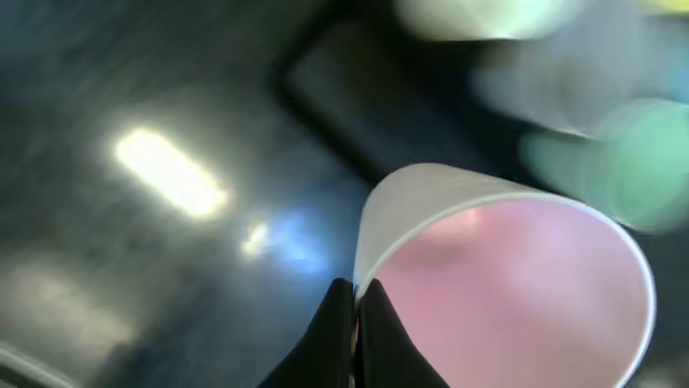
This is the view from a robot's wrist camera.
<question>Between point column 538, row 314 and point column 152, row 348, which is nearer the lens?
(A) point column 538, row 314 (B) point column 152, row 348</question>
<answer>(A) point column 538, row 314</answer>
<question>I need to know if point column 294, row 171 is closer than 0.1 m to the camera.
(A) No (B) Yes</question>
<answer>(A) No</answer>
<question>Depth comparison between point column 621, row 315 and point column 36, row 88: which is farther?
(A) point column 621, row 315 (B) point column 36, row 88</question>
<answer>(B) point column 36, row 88</answer>
